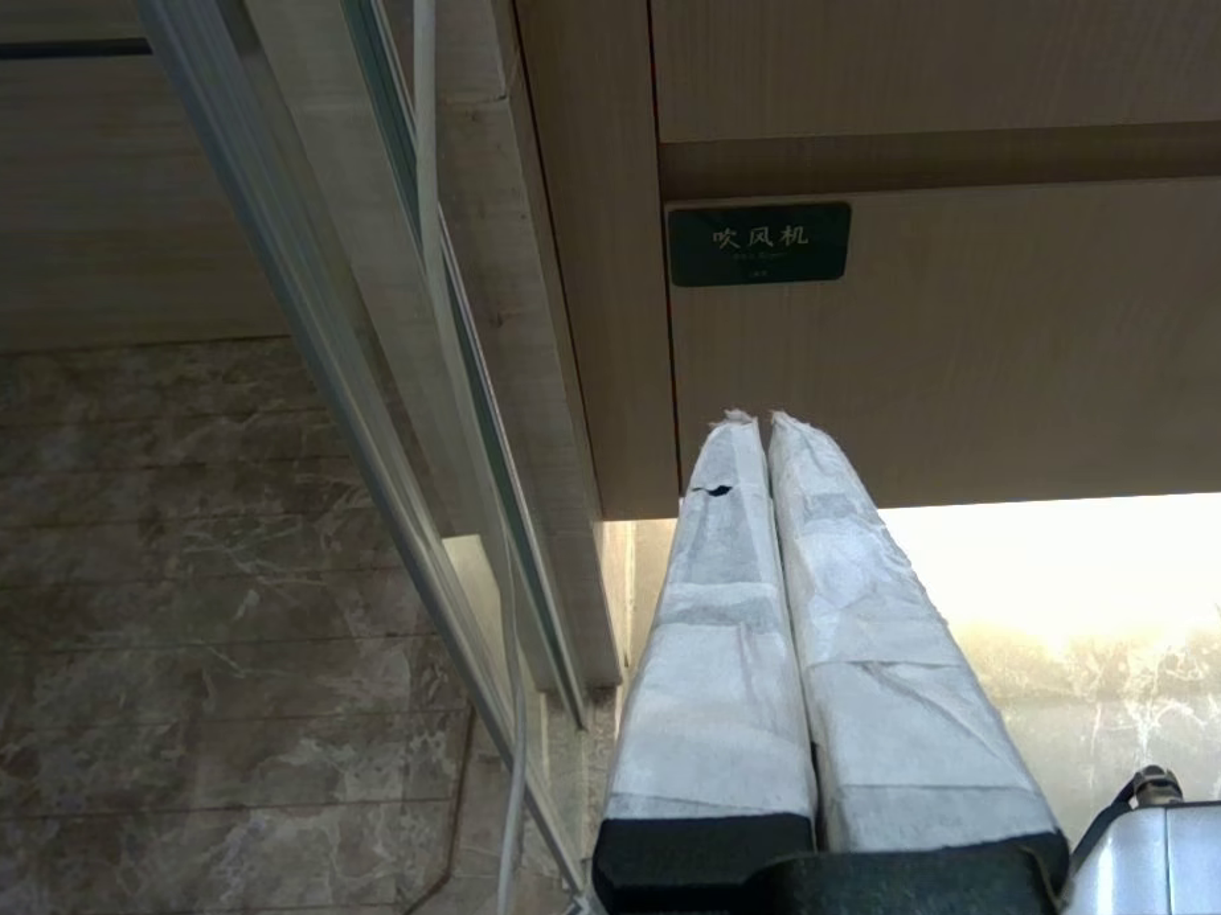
Operator: What's the actual width across the label @ column 757, row 245? (in mm) No need to be exact. Digits only.
Robot: 47
Operator: Give an estimate of the overall length of the label @ column 757, row 245. (in mm) No need to be exact. Digits only.
Robot: 102
